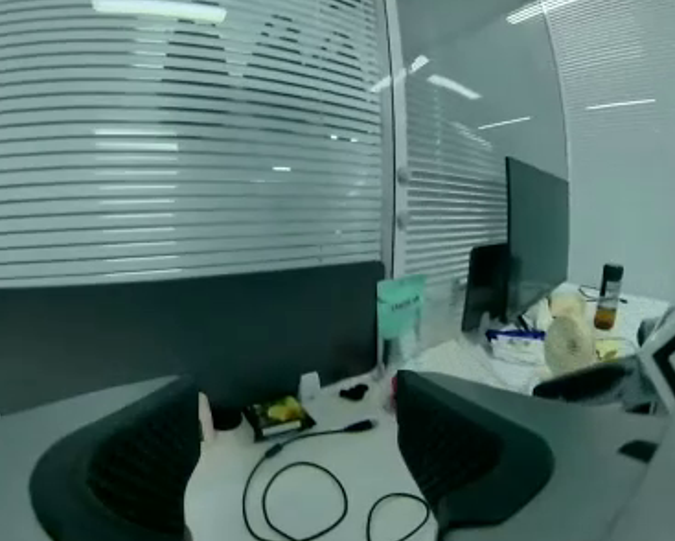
Depth of the spot at (344, 199) from the viewer?
0.551 m

Need to know the nearer one: the spot at (111, 83) or the spot at (508, 287).
the spot at (111, 83)

Which is closer: the spot at (223, 17), the spot at (94, 166)?
the spot at (94, 166)

I'd like the distance from the camera to the spot at (124, 164).
0.331 m

Let me know the depth of the spot at (245, 48).
0.390 m

Distance of the spot at (223, 17) relative to the spot at (94, 166)?
0.348 m

